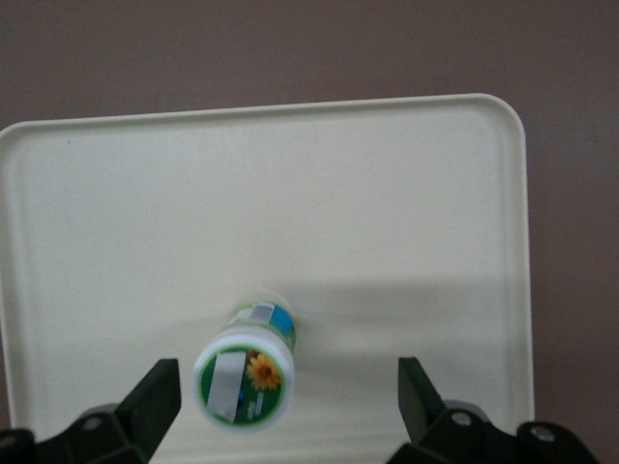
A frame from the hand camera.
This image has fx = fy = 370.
Straight-line range from the fingertips to the green gum seen at <246, 375>: 0.044 meters.
Lining up the fingers on the tray seen at <387, 214> means moving them 0.063 meters right and 0.051 meters up.
Along where the gripper points, the separation between its tips and the tray seen at <387, 214> is 0.130 meters.
